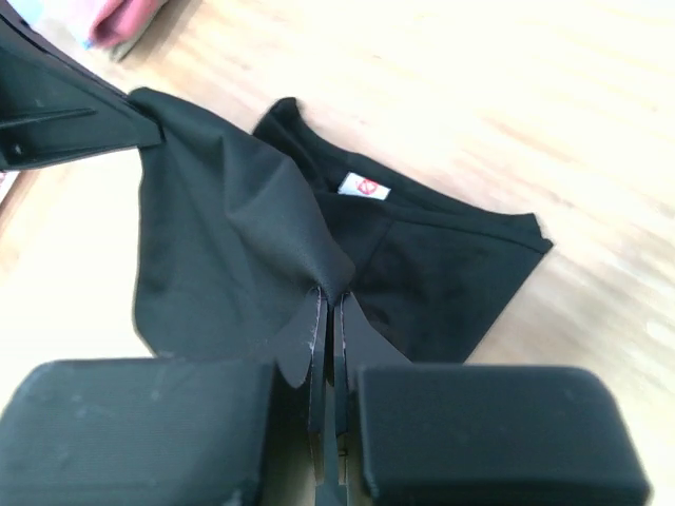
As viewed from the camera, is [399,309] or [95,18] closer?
[399,309]

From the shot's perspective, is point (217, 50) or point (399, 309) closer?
point (399, 309)

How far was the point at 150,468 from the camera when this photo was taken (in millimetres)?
30

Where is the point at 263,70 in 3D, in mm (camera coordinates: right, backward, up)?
(-65, -353, 157)

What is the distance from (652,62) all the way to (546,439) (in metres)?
0.284

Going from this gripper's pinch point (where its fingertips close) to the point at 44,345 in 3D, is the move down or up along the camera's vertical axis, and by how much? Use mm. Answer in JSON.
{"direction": "down", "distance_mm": 71}

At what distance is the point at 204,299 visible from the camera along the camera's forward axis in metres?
0.264

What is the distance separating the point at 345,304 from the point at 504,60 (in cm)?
22.5

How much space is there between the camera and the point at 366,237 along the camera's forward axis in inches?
10.69

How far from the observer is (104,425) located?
0.032 m

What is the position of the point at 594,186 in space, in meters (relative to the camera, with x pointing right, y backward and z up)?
(0.143, -0.229, 0.037)

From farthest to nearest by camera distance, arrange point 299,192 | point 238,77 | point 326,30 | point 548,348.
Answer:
1. point 238,77
2. point 326,30
3. point 548,348
4. point 299,192

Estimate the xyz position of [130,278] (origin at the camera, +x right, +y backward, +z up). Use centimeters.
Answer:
(-18.4, -36.2, -2.3)

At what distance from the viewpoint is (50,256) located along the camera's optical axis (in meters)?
0.416

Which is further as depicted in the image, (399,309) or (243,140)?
(399,309)

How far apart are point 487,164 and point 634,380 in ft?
0.460

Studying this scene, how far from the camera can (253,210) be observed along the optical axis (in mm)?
175

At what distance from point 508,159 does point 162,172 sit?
21.2cm

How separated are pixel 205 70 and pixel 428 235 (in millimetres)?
273

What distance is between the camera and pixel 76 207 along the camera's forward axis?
41.6 cm

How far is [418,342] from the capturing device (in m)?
0.244

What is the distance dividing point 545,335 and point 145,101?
26.0cm

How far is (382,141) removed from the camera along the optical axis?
29.0cm

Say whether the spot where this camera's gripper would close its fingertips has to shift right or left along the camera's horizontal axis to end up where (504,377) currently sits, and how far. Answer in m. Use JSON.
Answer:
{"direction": "right", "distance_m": 0.017}

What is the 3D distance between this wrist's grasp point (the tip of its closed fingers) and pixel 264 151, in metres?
0.076

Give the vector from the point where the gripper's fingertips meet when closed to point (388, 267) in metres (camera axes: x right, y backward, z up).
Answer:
(0.034, -0.112, 0.009)

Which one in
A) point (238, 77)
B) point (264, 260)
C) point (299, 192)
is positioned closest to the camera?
point (299, 192)
